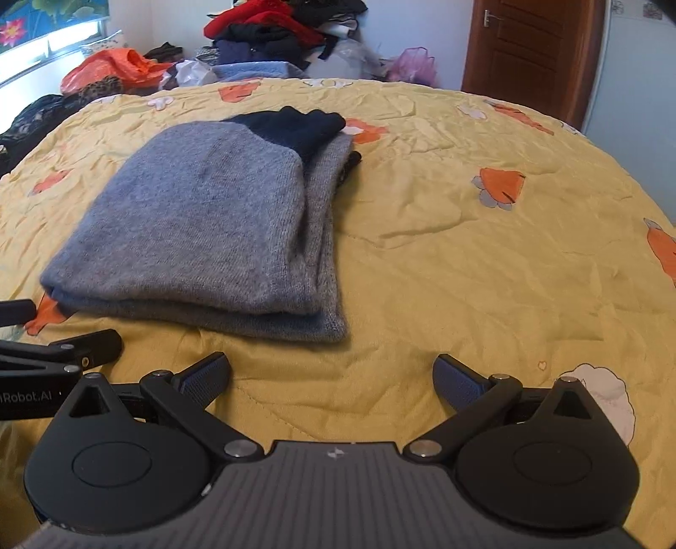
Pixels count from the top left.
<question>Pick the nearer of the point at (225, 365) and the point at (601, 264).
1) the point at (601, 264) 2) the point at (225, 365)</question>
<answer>2)</answer>
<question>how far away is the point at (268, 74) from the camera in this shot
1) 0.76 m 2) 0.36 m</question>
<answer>1)</answer>
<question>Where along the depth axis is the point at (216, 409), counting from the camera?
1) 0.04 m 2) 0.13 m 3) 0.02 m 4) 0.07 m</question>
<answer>2)</answer>
